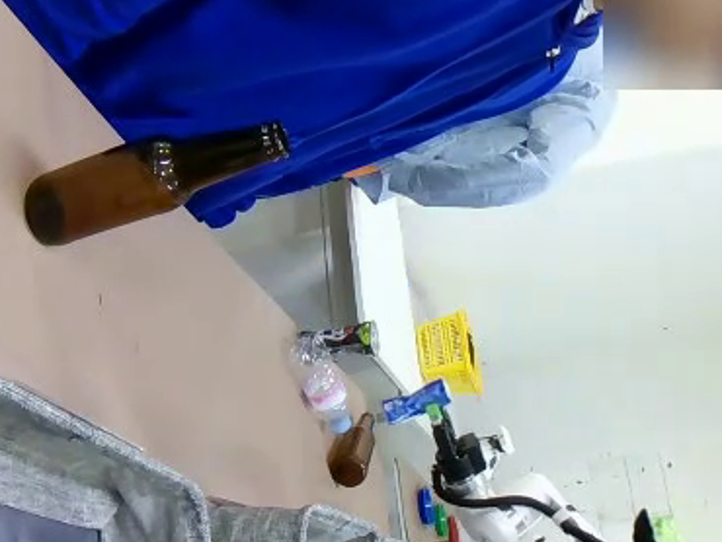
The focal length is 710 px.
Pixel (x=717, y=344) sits 3.563 m from the camera.
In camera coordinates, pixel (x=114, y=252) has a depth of 0.573 m.
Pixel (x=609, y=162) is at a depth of 2.344 m.
